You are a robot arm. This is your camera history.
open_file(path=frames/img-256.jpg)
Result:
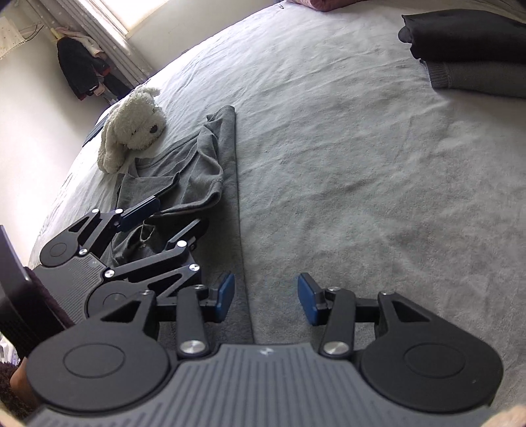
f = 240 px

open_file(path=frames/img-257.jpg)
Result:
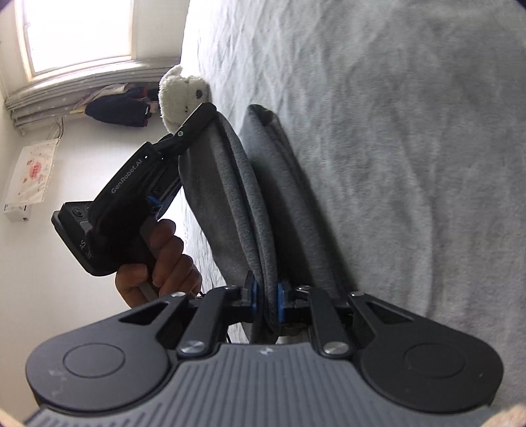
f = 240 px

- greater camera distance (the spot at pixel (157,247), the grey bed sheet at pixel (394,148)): The spot at pixel (157,247).
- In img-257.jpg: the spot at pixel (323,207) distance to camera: 6.0 inches.
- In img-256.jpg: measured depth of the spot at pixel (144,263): 6.2 inches.
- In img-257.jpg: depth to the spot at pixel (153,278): 8.2 inches.
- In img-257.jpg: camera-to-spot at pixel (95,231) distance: 7.1 inches.
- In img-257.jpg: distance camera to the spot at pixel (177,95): 18.5 inches.
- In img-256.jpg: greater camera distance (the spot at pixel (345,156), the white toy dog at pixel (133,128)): The white toy dog at pixel (133,128).
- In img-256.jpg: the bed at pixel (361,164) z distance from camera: 8.0 inches.
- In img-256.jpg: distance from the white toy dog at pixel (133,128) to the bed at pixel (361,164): 18.5 inches.
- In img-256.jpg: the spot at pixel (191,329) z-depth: 2.6 inches.
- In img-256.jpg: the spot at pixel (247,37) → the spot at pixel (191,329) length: 34.5 inches.
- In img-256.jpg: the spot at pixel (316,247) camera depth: 7.1 inches.
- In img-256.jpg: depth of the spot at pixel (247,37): 26.0 inches.
